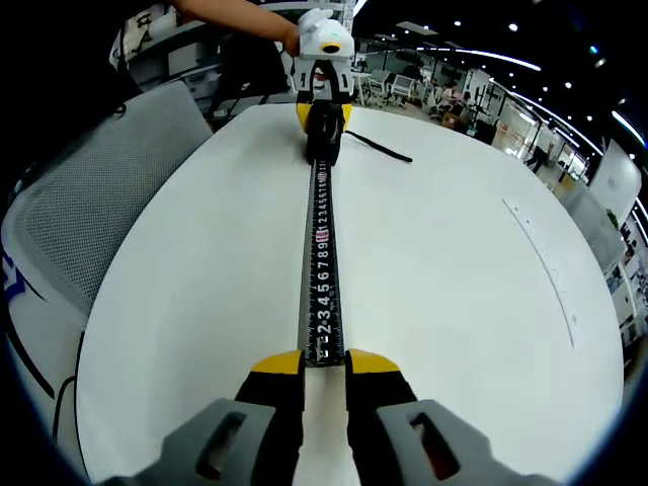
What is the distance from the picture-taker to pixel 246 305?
5.68 inches

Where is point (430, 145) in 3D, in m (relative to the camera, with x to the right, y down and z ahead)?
(0.234, -0.238, 0.404)

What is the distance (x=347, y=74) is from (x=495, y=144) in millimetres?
5367

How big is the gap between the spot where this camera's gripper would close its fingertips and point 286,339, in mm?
32

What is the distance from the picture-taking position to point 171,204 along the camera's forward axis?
0.681ft

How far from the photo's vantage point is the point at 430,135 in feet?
1.530

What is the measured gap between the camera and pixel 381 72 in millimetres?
3203

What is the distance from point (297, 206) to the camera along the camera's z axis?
217 millimetres

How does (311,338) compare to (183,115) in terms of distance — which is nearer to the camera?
(311,338)

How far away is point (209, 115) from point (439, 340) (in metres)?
1.373

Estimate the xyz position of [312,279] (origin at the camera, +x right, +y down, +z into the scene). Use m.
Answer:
(-0.011, 0.022, 0.153)

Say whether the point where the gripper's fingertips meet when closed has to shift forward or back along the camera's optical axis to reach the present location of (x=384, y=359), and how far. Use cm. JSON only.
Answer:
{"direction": "back", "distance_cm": 4.0}

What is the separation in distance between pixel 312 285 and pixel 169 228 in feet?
0.552

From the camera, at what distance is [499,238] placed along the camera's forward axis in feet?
0.732

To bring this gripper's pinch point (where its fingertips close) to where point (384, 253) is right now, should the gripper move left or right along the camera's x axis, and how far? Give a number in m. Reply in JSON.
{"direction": "right", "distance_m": 0.046}

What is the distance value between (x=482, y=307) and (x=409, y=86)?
19.117ft

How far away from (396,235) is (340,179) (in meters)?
0.105

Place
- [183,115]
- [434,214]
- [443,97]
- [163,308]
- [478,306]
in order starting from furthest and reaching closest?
1. [443,97]
2. [183,115]
3. [434,214]
4. [478,306]
5. [163,308]

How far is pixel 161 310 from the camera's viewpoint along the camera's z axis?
5.07 inches

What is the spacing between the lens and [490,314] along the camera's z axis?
5.98 inches

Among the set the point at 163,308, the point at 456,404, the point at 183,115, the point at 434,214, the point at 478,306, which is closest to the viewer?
the point at 456,404

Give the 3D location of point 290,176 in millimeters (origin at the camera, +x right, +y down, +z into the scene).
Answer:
(-47, -91, 252)

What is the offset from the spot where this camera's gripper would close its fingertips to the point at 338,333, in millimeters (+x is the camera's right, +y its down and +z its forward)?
(3, -10, 0)

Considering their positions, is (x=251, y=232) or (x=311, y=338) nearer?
(x=311, y=338)

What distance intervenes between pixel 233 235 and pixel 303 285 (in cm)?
8.4

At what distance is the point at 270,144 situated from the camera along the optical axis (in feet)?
1.039

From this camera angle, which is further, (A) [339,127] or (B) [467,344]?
(A) [339,127]
